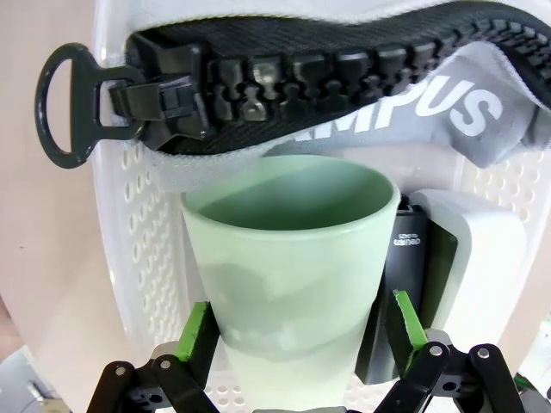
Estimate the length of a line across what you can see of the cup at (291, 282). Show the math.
Real size ≈ 6.4 cm
Opposite edges: (205, 290), (380, 274)
Size in pixels = √((380 − 205)² + (290 − 274)²) = 176 px
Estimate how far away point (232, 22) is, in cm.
6.1
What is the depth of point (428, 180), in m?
0.190
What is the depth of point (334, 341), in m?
0.108
